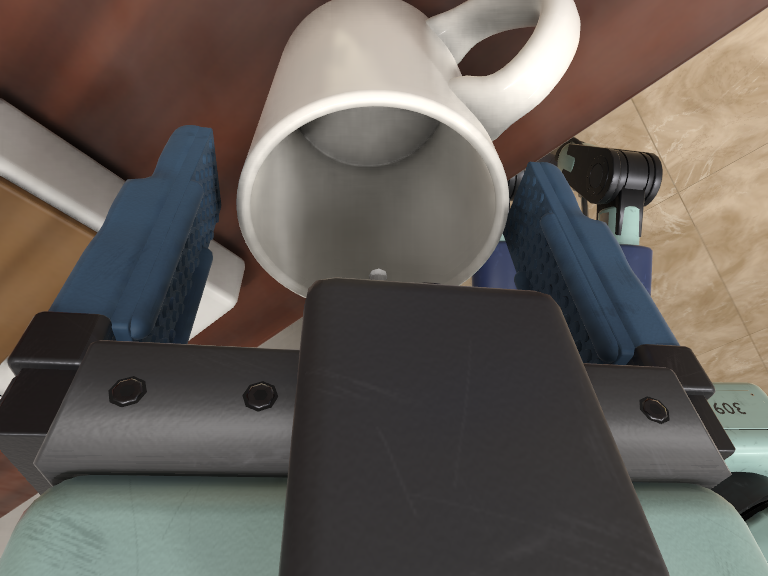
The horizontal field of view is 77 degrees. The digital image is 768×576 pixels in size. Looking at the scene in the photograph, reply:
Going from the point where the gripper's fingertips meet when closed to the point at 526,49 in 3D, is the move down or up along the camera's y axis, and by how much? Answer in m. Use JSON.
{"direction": "up", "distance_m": 0.028}

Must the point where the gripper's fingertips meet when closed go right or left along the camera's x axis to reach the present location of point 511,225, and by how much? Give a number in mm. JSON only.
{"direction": "right", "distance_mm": 46}

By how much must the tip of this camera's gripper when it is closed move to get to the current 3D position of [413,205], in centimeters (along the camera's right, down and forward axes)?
(1.6, -0.1, 4.7)

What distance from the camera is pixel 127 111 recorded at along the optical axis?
0.21 meters

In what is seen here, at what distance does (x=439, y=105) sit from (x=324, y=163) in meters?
0.11

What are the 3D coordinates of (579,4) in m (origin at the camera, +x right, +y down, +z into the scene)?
(0.077, -0.112, 0.191)

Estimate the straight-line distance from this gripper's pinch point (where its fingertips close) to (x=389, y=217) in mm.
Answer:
48

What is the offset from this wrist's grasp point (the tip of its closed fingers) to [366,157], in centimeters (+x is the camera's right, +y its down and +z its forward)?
(-0.4, -2.8, 7.2)

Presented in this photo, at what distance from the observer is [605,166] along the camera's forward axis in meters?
0.70

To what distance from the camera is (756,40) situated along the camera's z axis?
98.0cm

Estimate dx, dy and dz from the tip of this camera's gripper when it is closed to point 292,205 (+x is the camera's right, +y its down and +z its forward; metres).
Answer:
(-0.031, 0.002, 0.027)

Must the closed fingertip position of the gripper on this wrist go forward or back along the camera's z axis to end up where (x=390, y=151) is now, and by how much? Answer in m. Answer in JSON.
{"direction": "forward", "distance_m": 0.071}

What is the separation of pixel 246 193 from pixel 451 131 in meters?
0.10

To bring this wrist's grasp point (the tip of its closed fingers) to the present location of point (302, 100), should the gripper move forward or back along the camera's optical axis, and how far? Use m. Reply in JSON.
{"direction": "back", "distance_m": 0.033}

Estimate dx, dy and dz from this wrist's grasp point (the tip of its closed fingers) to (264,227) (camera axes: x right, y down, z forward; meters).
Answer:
(-0.034, 0.014, 0.000)

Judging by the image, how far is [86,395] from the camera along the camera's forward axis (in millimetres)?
65

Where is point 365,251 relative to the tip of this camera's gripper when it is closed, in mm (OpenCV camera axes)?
(-3, 19, 34)

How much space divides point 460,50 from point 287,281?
10.7cm

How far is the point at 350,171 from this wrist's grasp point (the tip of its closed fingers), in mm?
74

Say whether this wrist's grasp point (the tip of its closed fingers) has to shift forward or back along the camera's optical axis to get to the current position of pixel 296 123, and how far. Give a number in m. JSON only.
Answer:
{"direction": "back", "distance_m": 0.035}
